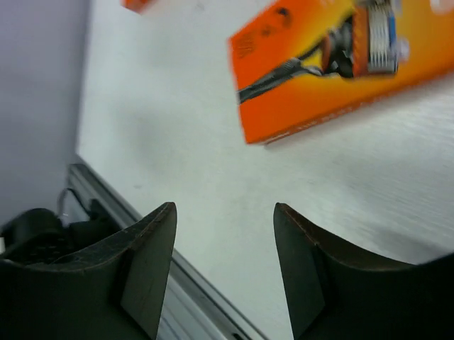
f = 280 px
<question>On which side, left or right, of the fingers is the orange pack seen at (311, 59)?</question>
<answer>right</answer>
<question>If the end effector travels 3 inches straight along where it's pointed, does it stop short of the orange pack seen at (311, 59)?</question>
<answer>yes</answer>
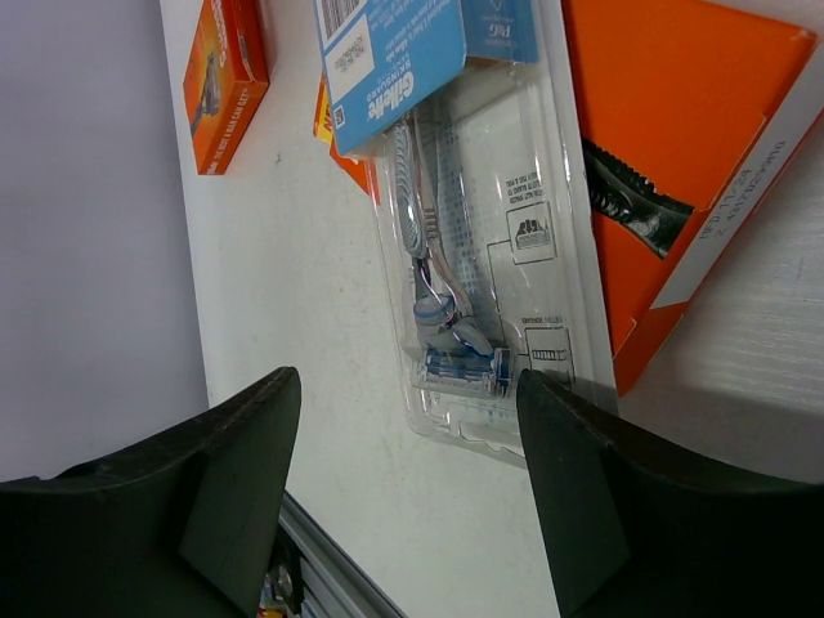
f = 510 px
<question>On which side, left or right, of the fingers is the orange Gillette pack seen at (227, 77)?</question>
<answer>left</answer>
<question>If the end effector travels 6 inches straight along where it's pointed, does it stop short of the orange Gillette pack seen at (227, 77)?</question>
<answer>yes</answer>
